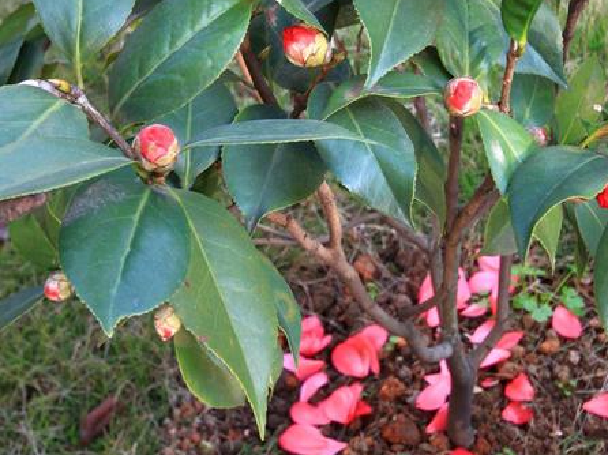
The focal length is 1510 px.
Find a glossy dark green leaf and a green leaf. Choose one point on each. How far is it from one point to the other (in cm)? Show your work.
Glossy dark green leaf: pixel (124, 248), depth: about 60.6 cm
Green leaf: pixel (231, 300), depth: about 63.9 cm
Offset in the image plane: about 4.5 cm
Depth offset = 63.9 - 60.6 = 3.3 cm
Total distance = sqrt(offset in the image plane^2 + depth offset^2) = sqrt(4.5^2 + 3.3^2) = 5.6 cm
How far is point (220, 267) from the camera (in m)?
0.64
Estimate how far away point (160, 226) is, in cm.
61.9
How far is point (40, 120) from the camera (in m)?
0.62
